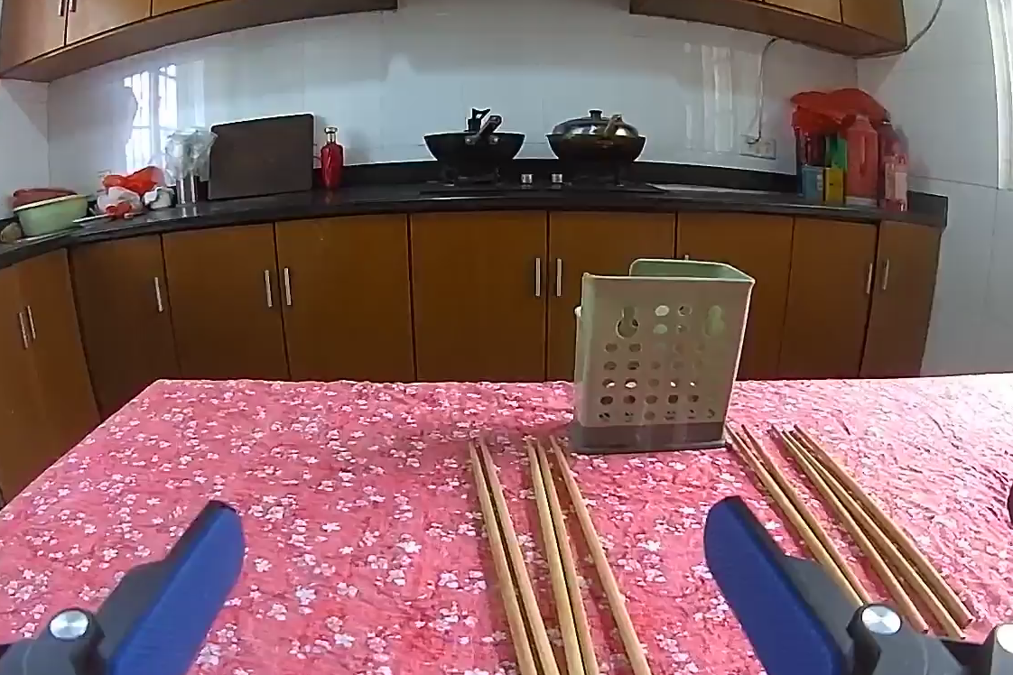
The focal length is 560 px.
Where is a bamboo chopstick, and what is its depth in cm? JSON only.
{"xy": [547, 511], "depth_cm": 34.8}
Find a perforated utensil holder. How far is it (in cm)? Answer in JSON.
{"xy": [662, 331], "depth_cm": 39.5}
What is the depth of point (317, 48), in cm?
180.3
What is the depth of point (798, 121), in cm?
183.8
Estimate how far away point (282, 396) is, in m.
0.53
